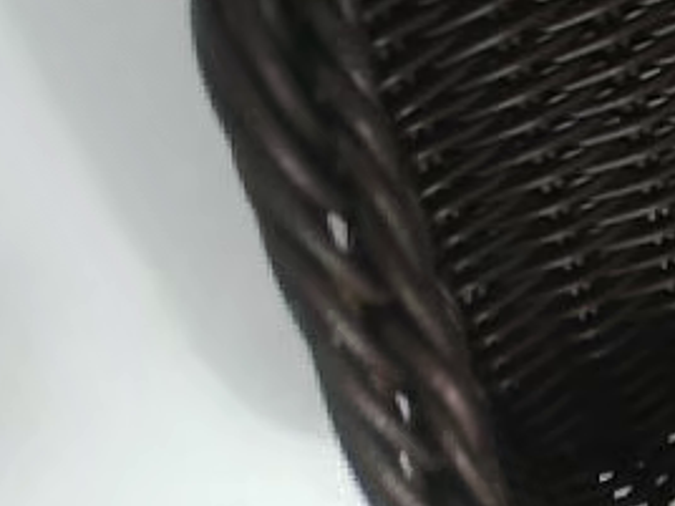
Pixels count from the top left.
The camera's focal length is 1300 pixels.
Tell me the distance from the viewpoint to the point at (462, 124). Answer in centimeters. No need to be exact.
Answer:
26 centimeters
Need depth of the point at (64, 416) from the camera. Answer in centimeters. No need to be exact.
Answer:
25 centimeters
distance from camera to the point at (472, 426)? Answer in centimeters. No need to be exact.
Answer:
17 centimeters
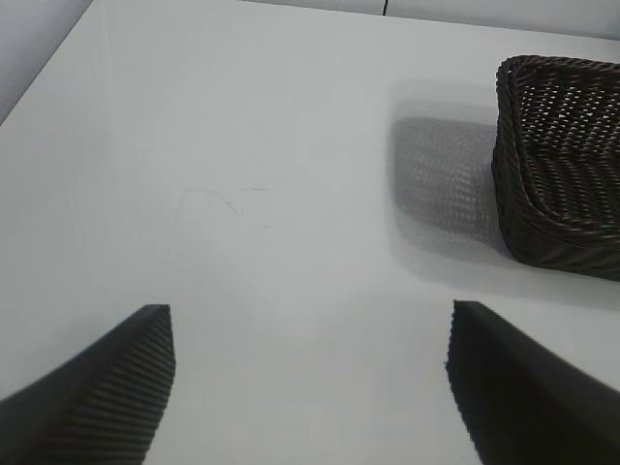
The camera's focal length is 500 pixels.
Tell me the distance from the viewpoint to the point at (295, 79). Answer in centimeters. No need to be exact.
Answer:
57 centimeters
Need depth of the point at (294, 404) from the camera. Answer in centimeters. No need to be exact.
Answer:
34 centimeters
distance from camera to the point at (1, 190)? Answer in centimeters. No need to be exact.
Answer:
43 centimeters
